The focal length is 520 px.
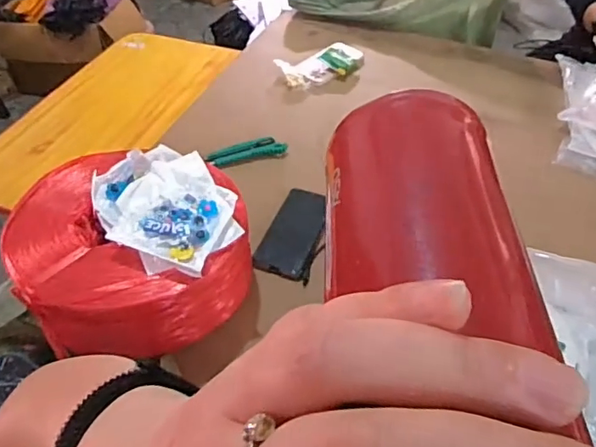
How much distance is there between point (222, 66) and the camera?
117.4 cm

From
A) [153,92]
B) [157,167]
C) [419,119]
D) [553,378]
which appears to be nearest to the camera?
[553,378]

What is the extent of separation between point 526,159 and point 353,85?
37.0 cm

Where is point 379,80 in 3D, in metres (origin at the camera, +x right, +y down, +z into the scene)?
(0.173, -0.303, 1.099)

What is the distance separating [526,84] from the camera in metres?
1.109

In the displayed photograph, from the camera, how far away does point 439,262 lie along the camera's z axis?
5.85 inches

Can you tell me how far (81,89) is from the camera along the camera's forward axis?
111.7 centimetres

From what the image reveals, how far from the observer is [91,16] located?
78.32 inches

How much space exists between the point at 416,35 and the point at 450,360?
131.1cm

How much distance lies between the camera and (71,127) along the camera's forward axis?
101.8 cm

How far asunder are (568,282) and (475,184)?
0.578 metres

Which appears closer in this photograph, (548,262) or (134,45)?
(548,262)

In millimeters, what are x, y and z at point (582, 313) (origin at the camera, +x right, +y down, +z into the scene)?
(360, 113, 656)

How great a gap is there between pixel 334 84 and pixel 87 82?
54.0 cm

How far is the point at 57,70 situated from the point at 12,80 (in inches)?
10.77

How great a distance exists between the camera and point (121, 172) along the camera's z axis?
0.669 metres

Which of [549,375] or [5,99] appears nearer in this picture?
[549,375]

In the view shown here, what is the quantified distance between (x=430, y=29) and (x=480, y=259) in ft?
4.274

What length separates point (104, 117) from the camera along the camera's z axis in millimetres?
1052

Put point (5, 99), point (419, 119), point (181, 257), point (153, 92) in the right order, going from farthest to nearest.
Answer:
point (5, 99), point (153, 92), point (181, 257), point (419, 119)

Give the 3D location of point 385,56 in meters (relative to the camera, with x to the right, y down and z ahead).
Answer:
(0.199, -0.382, 1.189)

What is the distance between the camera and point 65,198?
2.154ft

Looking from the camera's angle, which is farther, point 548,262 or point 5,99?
point 5,99
